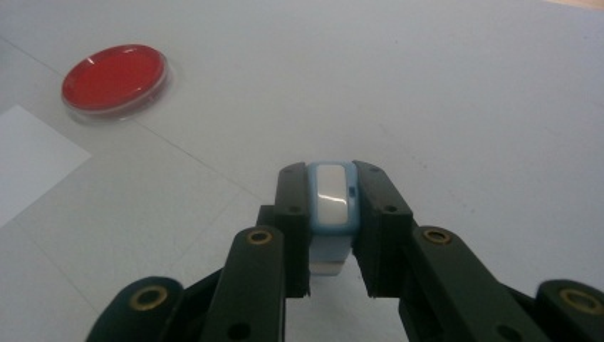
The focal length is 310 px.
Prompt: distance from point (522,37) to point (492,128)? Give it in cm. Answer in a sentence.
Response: As the crow flies, point (522,37) to point (492,128) is 11.1 cm.

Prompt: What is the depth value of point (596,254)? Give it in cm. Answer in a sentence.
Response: Measured from the camera, point (596,254) is 14.6 cm away.

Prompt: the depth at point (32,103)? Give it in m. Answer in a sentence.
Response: The distance between the lens and point (32,103) is 0.247 m.

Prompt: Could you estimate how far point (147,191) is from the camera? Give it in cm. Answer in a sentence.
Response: The range from the camera to point (147,191) is 18.7 cm.

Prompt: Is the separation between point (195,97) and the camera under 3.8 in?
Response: No.

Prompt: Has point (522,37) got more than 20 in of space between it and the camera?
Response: No.

